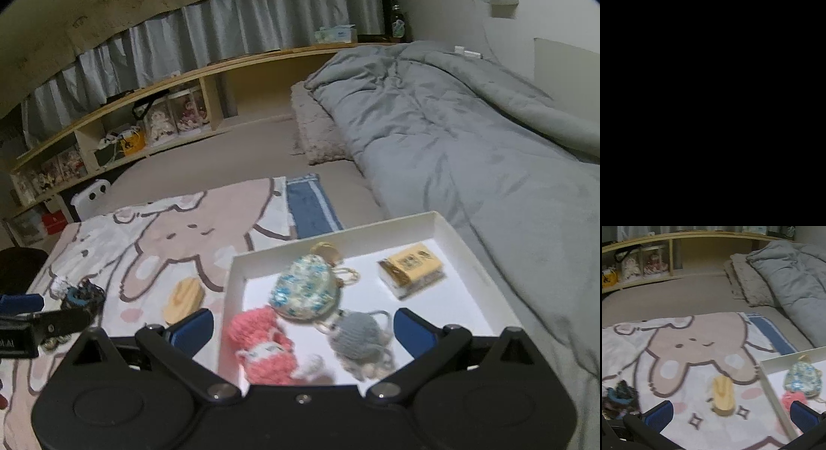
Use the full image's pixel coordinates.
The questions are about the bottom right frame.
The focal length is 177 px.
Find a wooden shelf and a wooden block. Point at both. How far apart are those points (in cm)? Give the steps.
Wooden shelf: pixel (637, 256), depth ≈ 88.4 cm
Wooden block: pixel (723, 397), depth ≈ 35.6 cm
Gap across the image ≈ 95.5 cm
Depth gap = 88.4 − 35.6 = 52.8 cm
Distance = √(gap across the image² + depth gap²) = √(95.5² + 52.8²) = 109.1 cm
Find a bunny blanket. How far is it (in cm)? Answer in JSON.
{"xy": [696, 340], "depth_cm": 52.2}
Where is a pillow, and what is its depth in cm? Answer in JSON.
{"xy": [751, 287], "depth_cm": 79.0}
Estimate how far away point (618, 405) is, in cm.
27.5
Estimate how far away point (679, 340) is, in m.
0.513
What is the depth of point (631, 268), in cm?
90.7
